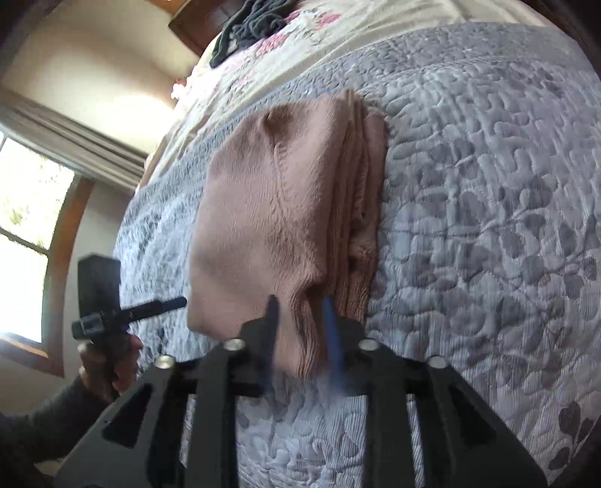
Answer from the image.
Ranking the spot at pixel x=124, y=161 and the spot at pixel x=356, y=291 by depth, the farther comes out as the spot at pixel x=124, y=161.
The camera is separated from the spot at pixel x=112, y=210 by 1.24 m.
From the lens, the spot at pixel x=409, y=247 is about 0.15 m away.
The scene depth at the spot at pixel x=132, y=174 is 1.27 m.
Looking through the camera, the spot at pixel x=237, y=166 is about 0.25 m away.
